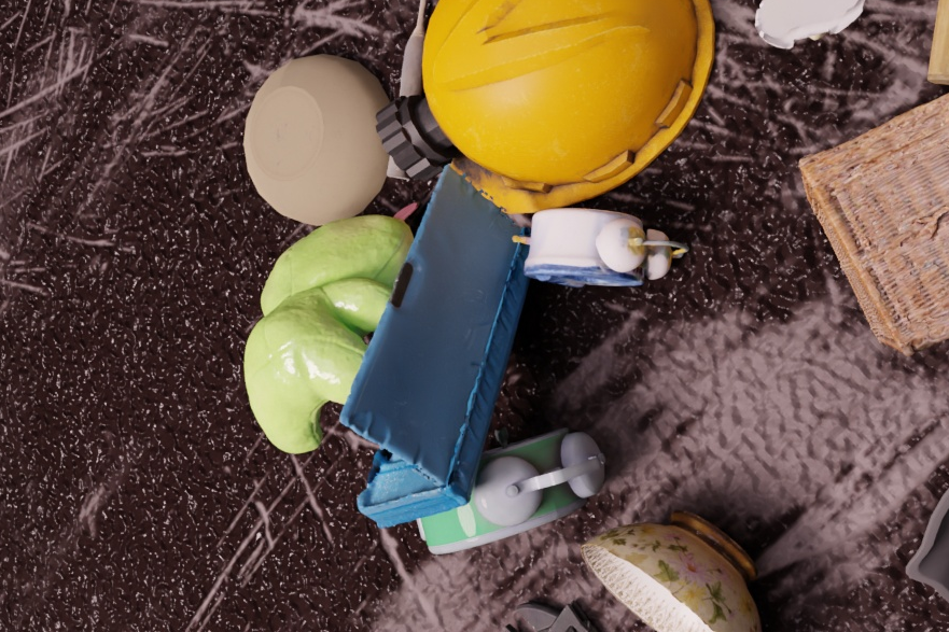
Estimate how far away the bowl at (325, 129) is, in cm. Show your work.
Opposite edges: (318, 54), (318, 225)
Physical size ~ 14.9 cm
Size in pixels = 225 - 54 = 171 px
Focal length ~ 990 px
Depth = focal length * physical size / size in pixels = 990 * 14.9 / 171 = 86.3 cm
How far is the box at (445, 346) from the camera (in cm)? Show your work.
Opposite edges: (489, 201), (380, 525)
Physical size ~ 24.0 cm
Size in pixels = sqrt((489 - 380)**2 + (525 - 201)**2) = 342 px
Depth = focal length * physical size / size in pixels = 990 * 24.0 / 342 = 69.5 cm
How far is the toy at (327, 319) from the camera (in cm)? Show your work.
Opposite edges: (375, 214), (275, 446)
Physical size ~ 19.9 cm
Size in pixels = sqrt((375 - 275)**2 + (446 - 214)**2) = 253 px
Depth = focal length * physical size / size in pixels = 990 * 19.9 / 253 = 77.9 cm
